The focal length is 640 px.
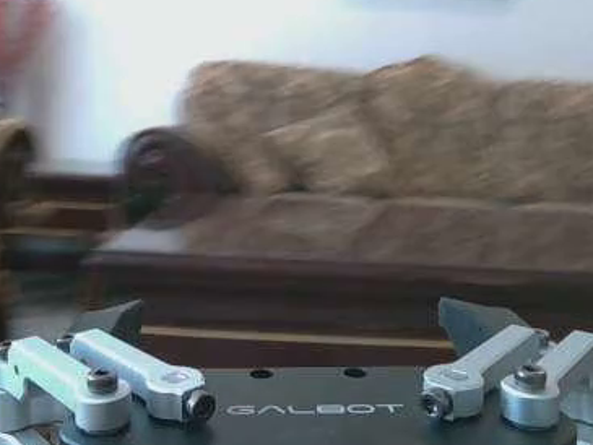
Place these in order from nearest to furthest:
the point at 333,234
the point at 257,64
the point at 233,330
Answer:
the point at 233,330
the point at 333,234
the point at 257,64

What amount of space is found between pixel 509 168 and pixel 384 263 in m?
1.982

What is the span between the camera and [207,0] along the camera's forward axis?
2795 millimetres

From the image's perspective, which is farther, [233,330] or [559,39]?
[559,39]

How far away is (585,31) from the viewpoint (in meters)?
2.913

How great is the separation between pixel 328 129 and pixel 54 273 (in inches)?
55.42

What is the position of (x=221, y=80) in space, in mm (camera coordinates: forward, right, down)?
(2557, -305, -579)

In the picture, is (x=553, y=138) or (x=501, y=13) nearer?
(x=553, y=138)

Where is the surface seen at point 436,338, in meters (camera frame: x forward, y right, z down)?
(0.846, 0.178, 0.147)

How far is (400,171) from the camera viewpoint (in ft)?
8.497

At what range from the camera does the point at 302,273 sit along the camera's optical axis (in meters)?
0.797

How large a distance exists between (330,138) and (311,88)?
0.991ft

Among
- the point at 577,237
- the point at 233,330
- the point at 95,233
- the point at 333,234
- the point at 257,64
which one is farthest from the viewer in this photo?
the point at 257,64

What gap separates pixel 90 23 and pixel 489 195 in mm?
1881

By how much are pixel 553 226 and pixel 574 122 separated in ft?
5.095

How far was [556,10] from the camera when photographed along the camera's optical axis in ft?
9.496

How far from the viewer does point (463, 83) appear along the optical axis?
8.730 feet

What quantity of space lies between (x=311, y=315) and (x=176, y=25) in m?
2.283

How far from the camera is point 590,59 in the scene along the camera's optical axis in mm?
2930

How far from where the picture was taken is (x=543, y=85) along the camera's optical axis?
8.737 feet

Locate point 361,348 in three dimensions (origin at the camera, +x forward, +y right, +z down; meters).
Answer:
(0.842, 0.082, 0.160)

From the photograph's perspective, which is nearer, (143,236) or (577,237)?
(143,236)

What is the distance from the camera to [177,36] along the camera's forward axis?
2.808 metres
